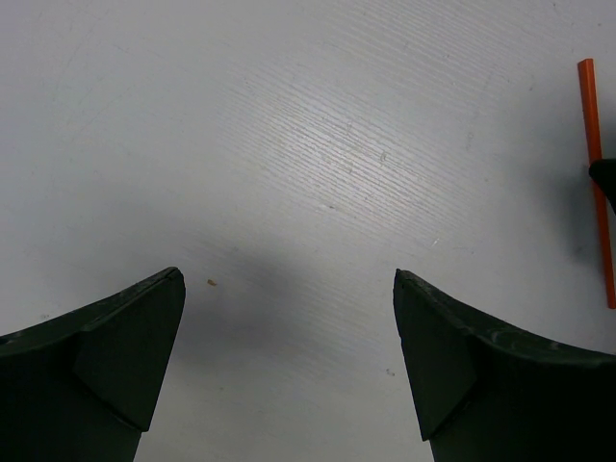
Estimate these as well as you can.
1. does the tool need to go right to center on the orange chopstick
yes
2. how far ahead of the gripper tips is the orange chopstick along its axis
(in cm) Round it.
approximately 18 centimeters
